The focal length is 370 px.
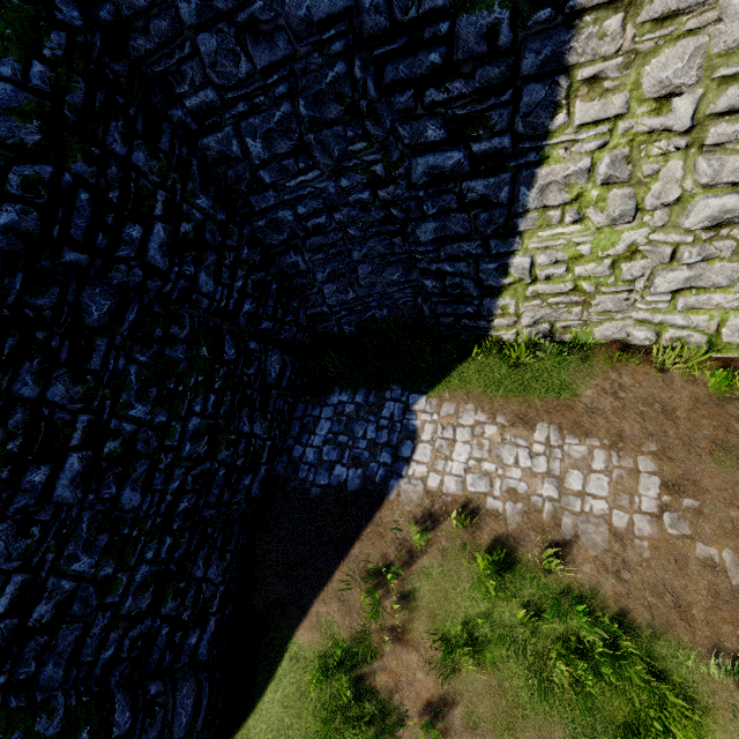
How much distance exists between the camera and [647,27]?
370cm

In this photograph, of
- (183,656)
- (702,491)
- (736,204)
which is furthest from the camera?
(183,656)

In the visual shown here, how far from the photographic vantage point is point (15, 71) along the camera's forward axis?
394cm

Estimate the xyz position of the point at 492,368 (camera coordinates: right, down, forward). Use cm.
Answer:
(237, -1, 712)

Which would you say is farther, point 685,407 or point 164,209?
point 685,407

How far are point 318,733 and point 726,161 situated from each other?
29.7 feet

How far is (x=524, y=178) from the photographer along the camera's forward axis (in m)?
5.03

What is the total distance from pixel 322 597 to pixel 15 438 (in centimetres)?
475

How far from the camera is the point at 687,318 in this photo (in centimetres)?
588

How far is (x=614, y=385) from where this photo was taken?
6363mm

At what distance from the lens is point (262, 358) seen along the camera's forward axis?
695cm

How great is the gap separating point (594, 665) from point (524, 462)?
2.67 meters

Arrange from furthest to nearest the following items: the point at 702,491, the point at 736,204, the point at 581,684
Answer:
the point at 702,491, the point at 581,684, the point at 736,204

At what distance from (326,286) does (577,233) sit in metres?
4.31

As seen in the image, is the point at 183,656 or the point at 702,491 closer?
the point at 702,491

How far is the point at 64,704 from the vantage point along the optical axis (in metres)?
4.35

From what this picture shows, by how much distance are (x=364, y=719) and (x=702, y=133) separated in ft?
28.1

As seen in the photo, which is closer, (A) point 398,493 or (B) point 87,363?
(B) point 87,363

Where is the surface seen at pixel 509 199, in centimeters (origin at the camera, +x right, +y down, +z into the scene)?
(201, -244, 529)

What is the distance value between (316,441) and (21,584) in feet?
14.6

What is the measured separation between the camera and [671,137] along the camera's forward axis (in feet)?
14.3

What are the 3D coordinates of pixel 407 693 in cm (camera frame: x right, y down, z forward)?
(56, 481, 549)

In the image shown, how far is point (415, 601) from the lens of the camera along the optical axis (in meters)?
5.76
